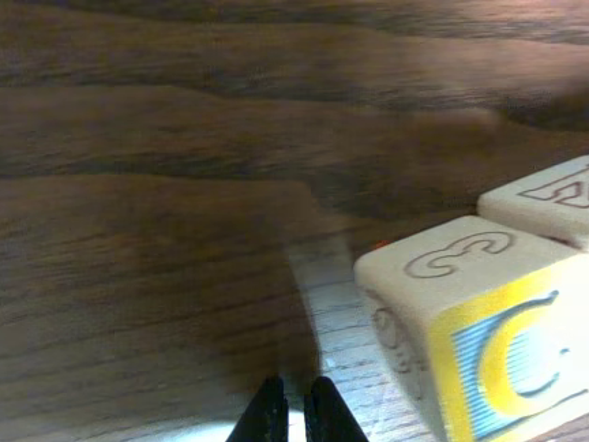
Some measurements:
Question: Is the width of the cube near <466, 287> above 70 mm? Answer yes or no.
Answer: No

Question: Find the distance between the cube near <466, 287> and the camera. Report lengths in mm.
Answer: 68 mm

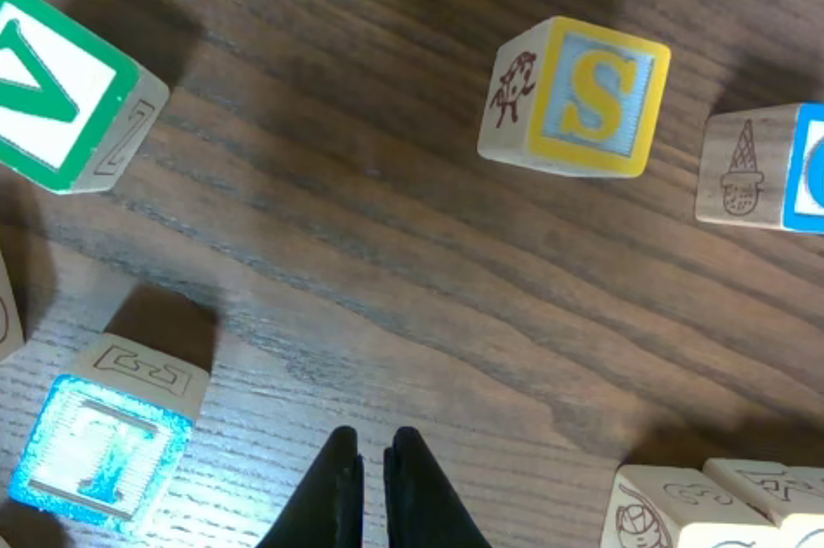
Question: Is the width of the blue-lettered cube near <118, 413> above 10 mm? Answer yes or no.
Answer: Yes

Question: Find the distance between the yellow-topped cube near <578, 77> and the camera. Report lengths in mm.
Answer: 122 mm

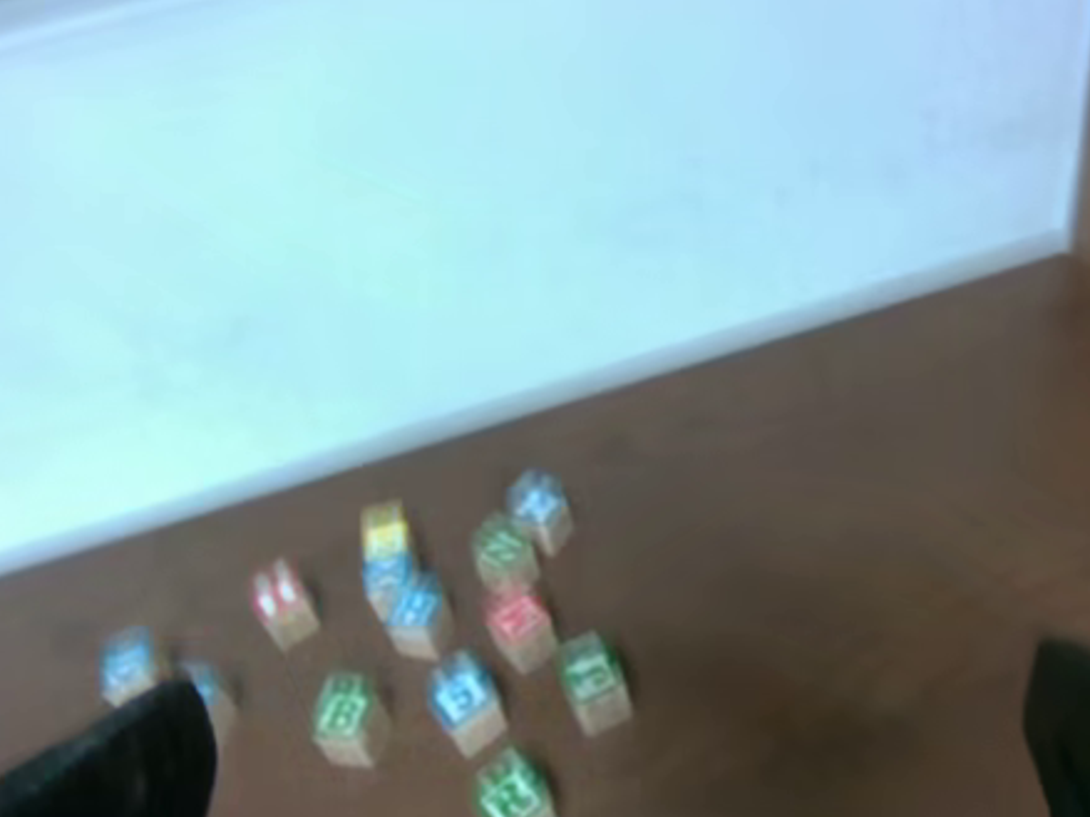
Question: Find the distance between the blue-lettered cube near <465, 701> and the camera. Report lengths in mm.
Answer: 442 mm

